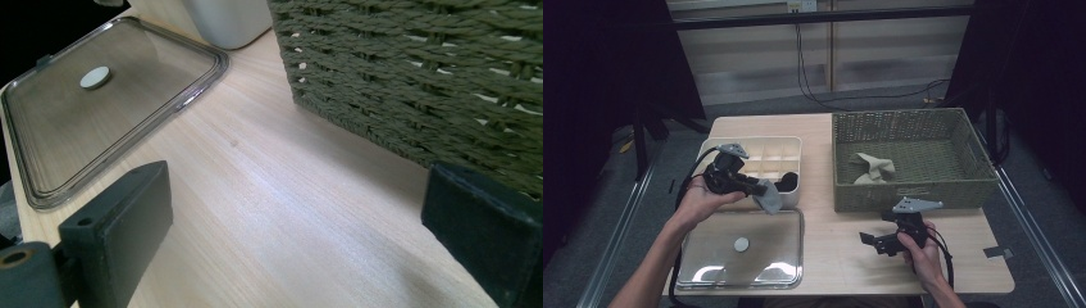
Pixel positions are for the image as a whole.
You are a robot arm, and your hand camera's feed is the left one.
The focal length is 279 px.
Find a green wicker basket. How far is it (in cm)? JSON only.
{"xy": [410, 71], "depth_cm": 11.3}
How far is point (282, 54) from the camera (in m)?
0.170
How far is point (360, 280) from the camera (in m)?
0.121
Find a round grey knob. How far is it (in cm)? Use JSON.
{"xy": [95, 77], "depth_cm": 31.4}
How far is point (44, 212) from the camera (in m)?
0.206
